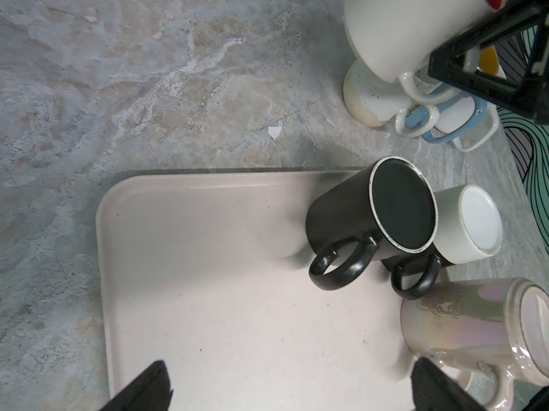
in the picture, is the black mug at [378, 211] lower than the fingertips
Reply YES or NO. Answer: NO.
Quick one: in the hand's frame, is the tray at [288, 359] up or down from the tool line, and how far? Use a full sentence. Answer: The gripper's vertical error to the tray at [288, 359], expressed in its own frame, is 126 mm down.
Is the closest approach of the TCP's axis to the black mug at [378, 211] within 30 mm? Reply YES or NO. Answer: NO
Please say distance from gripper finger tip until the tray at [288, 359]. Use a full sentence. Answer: The separation between the fingertips and the tray at [288, 359] measures 161 mm.
